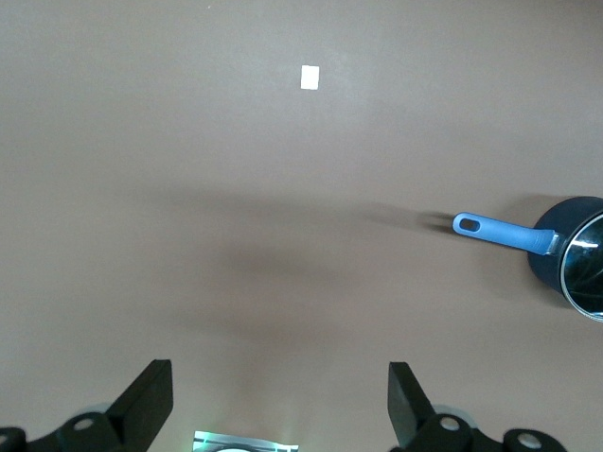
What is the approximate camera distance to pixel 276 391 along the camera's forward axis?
0.64 meters

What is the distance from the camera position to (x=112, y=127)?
1.741 feet

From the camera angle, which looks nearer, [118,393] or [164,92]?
[164,92]

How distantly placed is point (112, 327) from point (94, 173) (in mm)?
257

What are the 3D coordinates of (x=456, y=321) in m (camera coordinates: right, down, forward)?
(0.266, 0.163, 0.621)

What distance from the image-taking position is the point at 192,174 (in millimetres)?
548

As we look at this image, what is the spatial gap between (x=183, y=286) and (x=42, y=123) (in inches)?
12.24

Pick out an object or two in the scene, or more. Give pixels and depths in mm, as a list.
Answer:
- small white tag (310, 78): 513 mm
- pot (558, 253): 510 mm

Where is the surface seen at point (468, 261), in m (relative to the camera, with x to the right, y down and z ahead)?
(0.273, 0.058, 0.596)

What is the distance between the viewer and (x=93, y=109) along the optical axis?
521 millimetres

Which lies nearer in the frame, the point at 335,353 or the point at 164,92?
the point at 164,92

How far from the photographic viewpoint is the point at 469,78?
521 millimetres

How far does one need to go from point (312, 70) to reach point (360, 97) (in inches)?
3.06

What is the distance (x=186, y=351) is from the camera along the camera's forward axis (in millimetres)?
621

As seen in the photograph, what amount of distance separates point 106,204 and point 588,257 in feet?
2.34

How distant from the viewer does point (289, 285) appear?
596 millimetres

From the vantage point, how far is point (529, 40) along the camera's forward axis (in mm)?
507

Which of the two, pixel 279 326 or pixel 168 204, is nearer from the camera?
pixel 168 204
